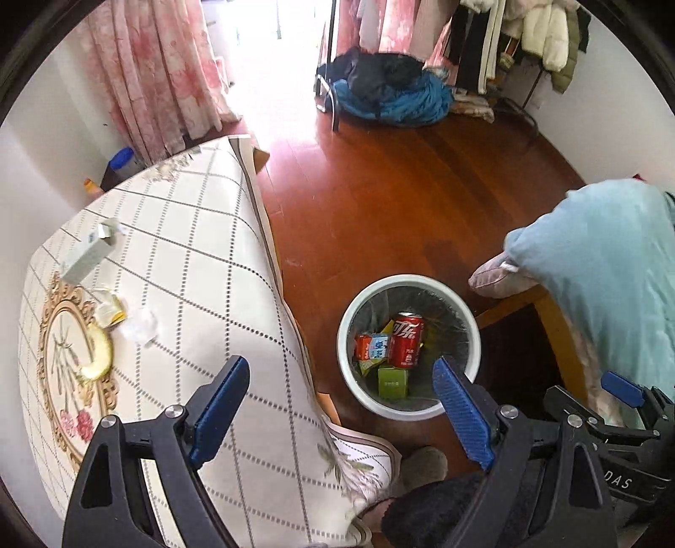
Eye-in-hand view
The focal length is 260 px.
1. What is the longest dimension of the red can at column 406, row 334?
11 cm.
